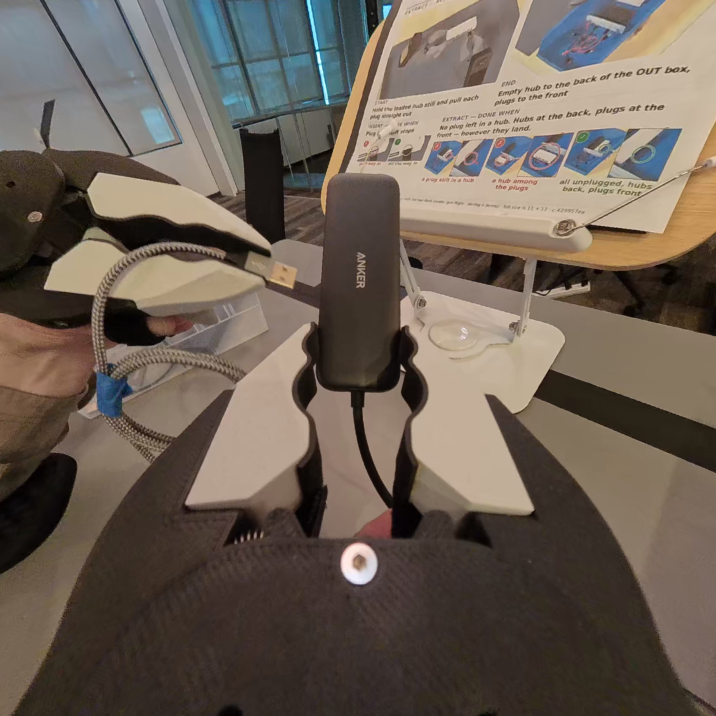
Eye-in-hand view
Depth of the surface at (383, 367) from the viewer (meters)? Tell me briefly.
Answer: Depth: 0.140 meters.
Find the distance between the instruction sheet at (542, 116) and the camera. Answer in meters. Answer in a sentence.
Answer: The instruction sheet at (542, 116) sits about 0.226 meters away.
What distance is the surface at (206, 154) from the camera at (meters)? Tell me briefly.
Answer: 4.489 meters.
Is the plug at (277, 273) more remote from the camera than the grey bench at (619, 445)?
Answer: no
Find the distance between the grey bench at (619, 445) and the plug at (277, 273). Answer in meters. Tell me briefly.
Answer: About 0.319 meters.
Along the viewing direction, how far away is the dark hub at (359, 279) (meters)? Tell me briefly.
Answer: Close to 0.148 meters.
Tell me: the tilted stand at (503, 321) or the surface at (634, 68), which is nearer the camera? Tell me briefly.
Answer: The surface at (634, 68), it seems.
what is distance of the surface at (259, 13) to the camera
Answer in meters. Answer in a sentence.
Answer: It's roughly 4.322 meters from the lens.
